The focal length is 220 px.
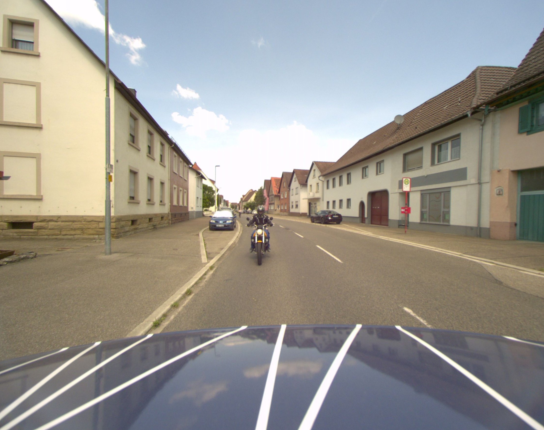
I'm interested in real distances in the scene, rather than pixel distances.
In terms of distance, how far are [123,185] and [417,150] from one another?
56.2 ft

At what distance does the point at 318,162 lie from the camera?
33.9m

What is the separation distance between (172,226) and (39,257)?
11.4 meters

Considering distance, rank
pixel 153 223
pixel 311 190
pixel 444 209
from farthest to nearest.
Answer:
pixel 311 190 → pixel 153 223 → pixel 444 209

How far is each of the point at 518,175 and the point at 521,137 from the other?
1.53 m

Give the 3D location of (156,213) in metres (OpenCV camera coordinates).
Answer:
(-7.90, -0.08, 15.82)

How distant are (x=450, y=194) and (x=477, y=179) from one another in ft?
5.66

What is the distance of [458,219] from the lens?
36.0 ft

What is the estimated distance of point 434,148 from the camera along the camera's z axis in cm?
1248

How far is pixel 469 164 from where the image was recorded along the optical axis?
10.3 m

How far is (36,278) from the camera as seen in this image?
17.0 ft

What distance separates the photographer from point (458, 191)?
36.0ft

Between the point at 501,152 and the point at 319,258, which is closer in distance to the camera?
the point at 319,258

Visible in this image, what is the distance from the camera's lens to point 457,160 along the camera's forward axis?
1088 centimetres

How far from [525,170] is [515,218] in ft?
6.42

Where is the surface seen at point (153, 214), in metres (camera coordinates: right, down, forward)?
(-7.79, -0.03, 15.24)

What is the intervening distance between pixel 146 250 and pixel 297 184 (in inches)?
1468

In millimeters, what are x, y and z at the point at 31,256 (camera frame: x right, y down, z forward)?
(-7582, 1313, 7518)

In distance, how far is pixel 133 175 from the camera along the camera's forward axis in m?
12.5

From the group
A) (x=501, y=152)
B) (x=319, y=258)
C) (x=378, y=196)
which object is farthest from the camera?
(x=378, y=196)

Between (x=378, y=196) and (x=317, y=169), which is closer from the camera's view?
(x=378, y=196)

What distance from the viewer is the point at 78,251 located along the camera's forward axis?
27.9 feet

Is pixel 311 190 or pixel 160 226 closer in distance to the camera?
pixel 160 226
